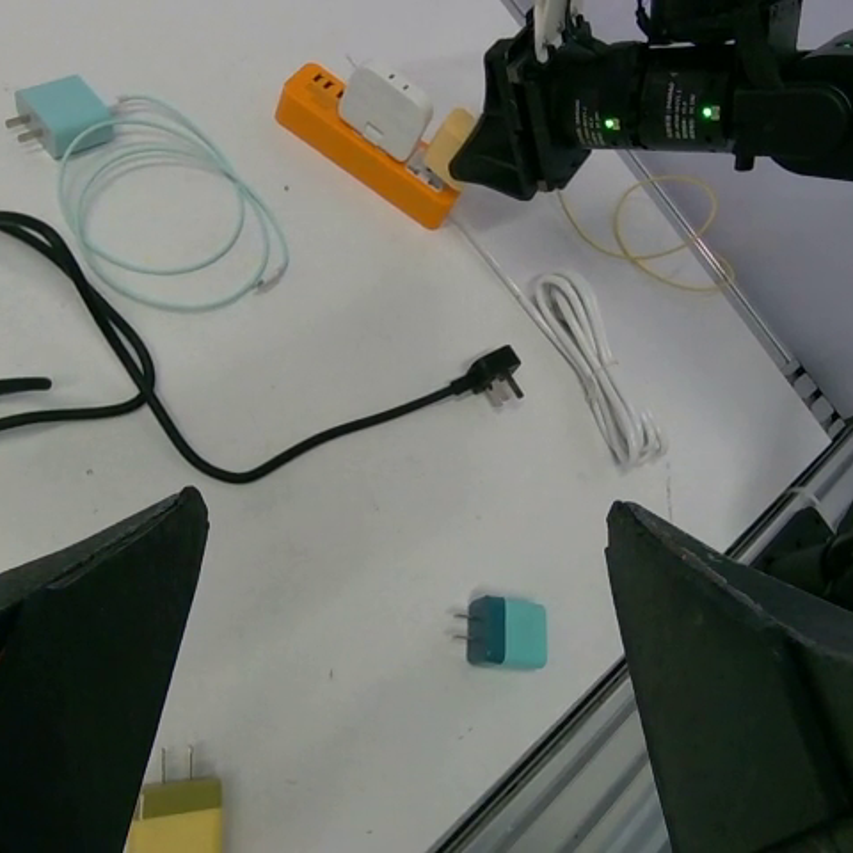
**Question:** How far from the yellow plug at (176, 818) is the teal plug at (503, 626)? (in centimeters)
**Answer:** 20.6 centimeters or so.

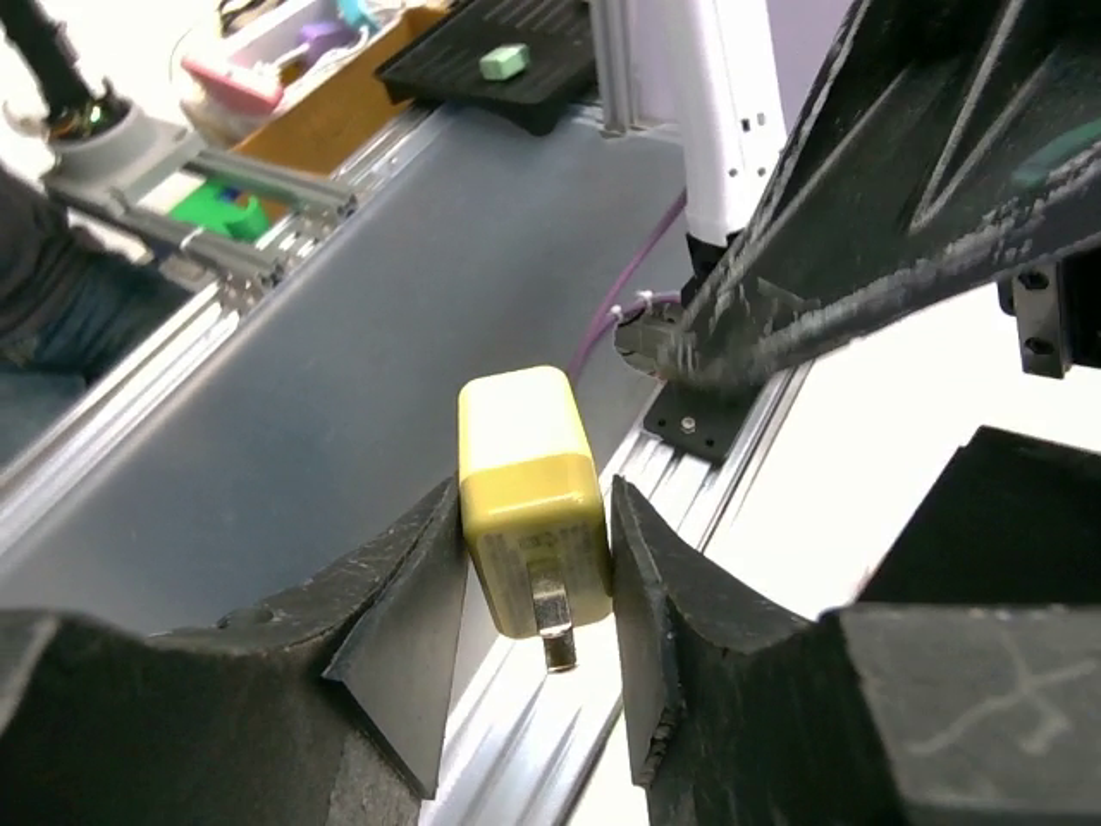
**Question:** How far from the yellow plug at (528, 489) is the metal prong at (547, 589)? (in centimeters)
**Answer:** 2.1 centimeters or so.

